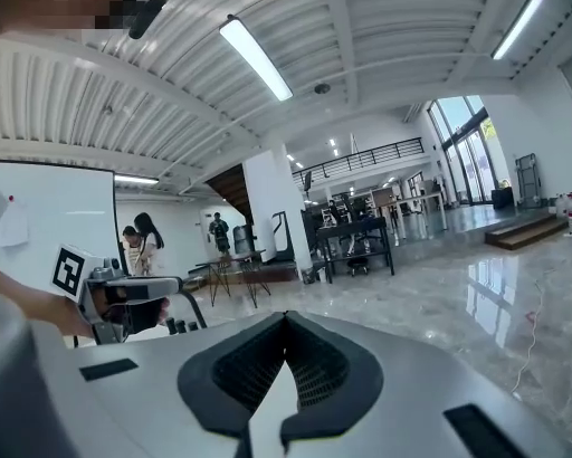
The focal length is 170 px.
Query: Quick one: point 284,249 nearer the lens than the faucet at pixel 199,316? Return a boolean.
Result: false
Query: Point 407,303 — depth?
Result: 144 cm
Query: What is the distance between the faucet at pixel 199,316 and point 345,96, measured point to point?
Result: 343 cm
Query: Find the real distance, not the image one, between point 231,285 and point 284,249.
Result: 148 cm
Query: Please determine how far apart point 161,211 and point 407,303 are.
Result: 540 cm
